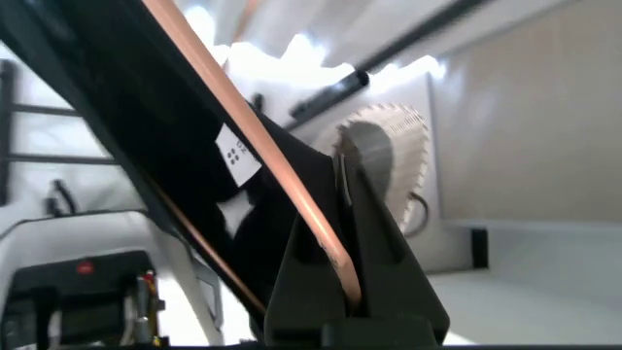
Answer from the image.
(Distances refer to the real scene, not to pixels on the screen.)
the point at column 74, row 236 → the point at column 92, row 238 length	3.9 centimetres
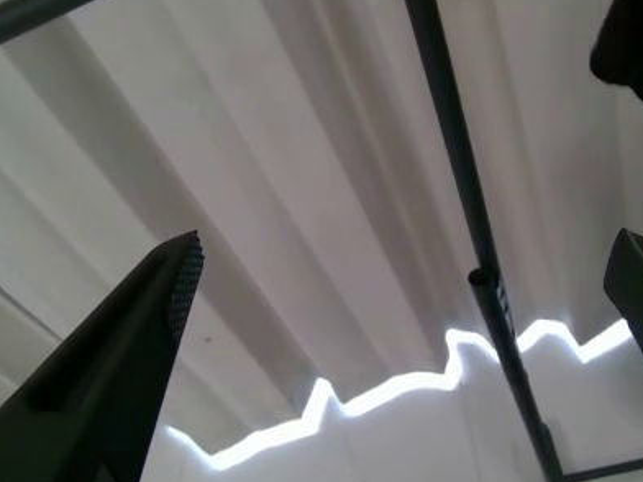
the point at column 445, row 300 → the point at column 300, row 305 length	32.7 centimetres
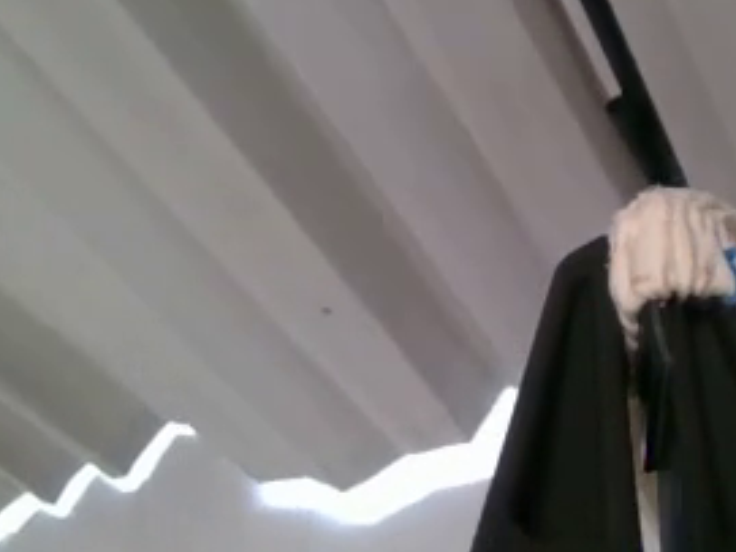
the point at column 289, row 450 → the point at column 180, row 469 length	31.1 centimetres
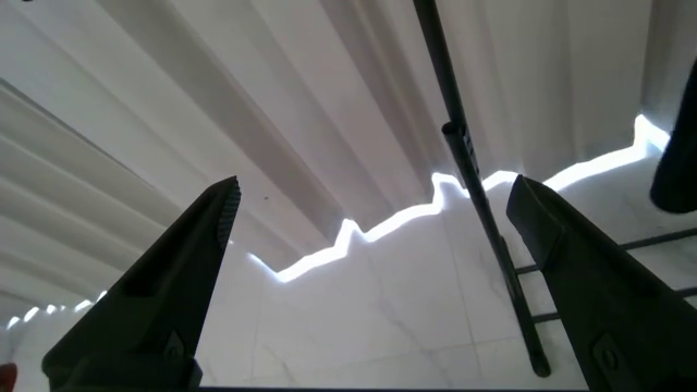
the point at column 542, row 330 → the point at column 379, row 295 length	46.6 centimetres
